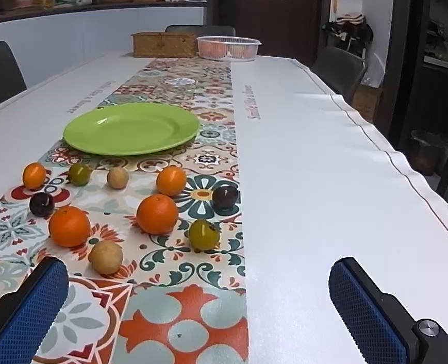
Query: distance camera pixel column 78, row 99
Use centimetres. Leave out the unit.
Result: 67.6
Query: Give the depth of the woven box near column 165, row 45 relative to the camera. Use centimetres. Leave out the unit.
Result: 118.3
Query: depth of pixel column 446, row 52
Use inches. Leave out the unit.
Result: 85.7
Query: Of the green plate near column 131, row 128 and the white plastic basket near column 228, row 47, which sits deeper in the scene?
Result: white plastic basket
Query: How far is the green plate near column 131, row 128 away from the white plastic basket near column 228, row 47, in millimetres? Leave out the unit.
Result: 808
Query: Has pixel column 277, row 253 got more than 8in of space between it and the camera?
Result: yes
